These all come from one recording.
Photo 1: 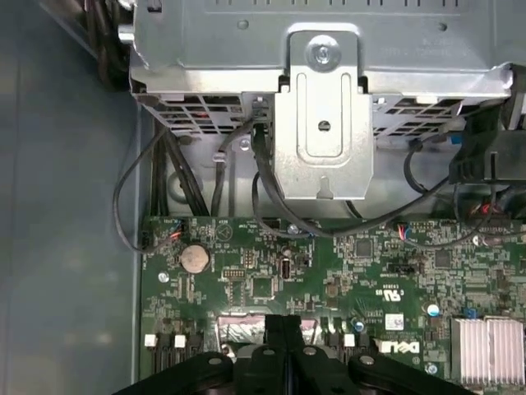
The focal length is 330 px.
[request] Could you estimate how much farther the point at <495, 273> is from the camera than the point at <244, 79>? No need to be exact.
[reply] Approximately 7 cm.
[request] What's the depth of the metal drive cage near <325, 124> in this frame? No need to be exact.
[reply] Approximately 16 cm.
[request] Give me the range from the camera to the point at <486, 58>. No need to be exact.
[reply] Approximately 16 cm.
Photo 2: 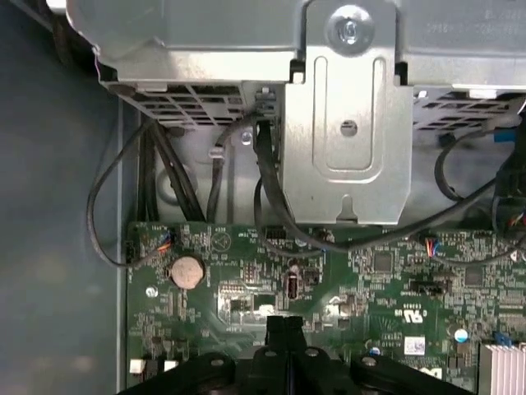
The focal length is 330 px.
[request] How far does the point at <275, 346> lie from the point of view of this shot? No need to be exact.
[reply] Approximately 12 cm.
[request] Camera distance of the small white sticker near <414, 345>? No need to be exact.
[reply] Approximately 21 cm.
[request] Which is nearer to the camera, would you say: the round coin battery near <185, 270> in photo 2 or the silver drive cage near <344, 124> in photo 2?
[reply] The silver drive cage.
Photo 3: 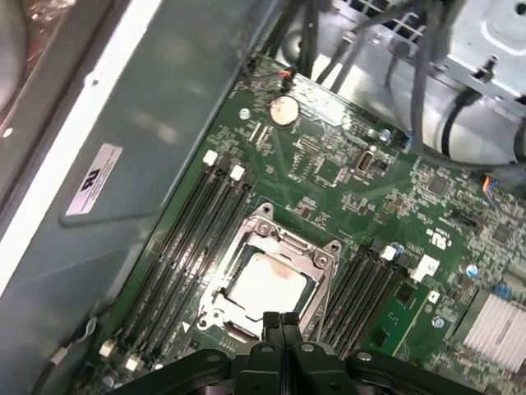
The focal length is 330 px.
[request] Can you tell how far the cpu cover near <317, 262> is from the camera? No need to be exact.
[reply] Approximately 23 cm.
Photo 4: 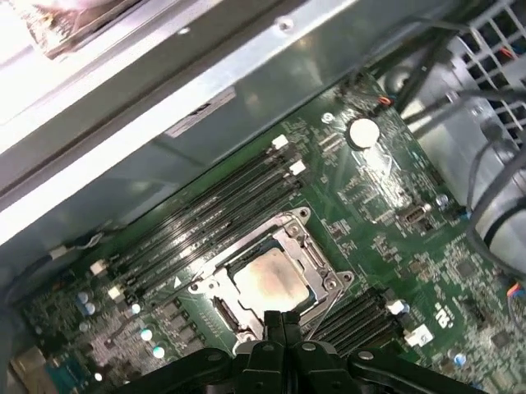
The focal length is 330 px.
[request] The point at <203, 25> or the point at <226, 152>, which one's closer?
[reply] The point at <203, 25>.
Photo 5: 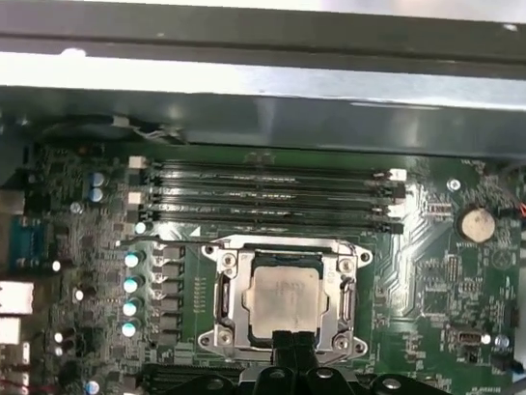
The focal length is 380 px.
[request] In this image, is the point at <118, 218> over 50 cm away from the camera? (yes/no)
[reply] No.
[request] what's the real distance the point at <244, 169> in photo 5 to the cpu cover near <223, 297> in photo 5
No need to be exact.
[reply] Approximately 8 cm.
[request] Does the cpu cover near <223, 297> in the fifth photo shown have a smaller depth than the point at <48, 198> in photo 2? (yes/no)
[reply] No.
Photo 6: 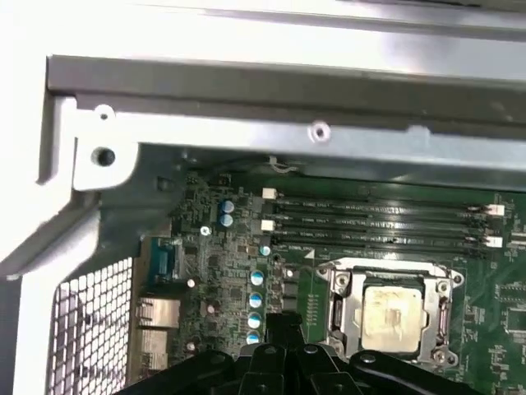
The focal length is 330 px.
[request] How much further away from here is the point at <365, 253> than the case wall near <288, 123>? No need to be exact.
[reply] Approximately 15 cm.
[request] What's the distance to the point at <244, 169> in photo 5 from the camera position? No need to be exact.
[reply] Approximately 23 cm.
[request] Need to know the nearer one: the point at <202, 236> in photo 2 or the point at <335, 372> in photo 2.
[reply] The point at <335, 372> in photo 2.
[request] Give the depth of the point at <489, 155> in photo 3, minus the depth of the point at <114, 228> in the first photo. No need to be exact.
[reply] 5 cm.
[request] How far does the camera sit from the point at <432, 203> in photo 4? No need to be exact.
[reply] Approximately 23 cm.
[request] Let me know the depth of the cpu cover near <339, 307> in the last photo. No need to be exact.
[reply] Approximately 22 cm.
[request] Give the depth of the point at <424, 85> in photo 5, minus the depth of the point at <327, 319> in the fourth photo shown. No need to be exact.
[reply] -15 cm.
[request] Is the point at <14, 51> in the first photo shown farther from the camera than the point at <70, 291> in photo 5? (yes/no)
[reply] No.
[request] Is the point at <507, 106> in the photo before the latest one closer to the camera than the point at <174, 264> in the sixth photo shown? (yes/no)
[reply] Yes.
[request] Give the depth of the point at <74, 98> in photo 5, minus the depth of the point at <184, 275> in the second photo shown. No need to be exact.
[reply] -5 cm.
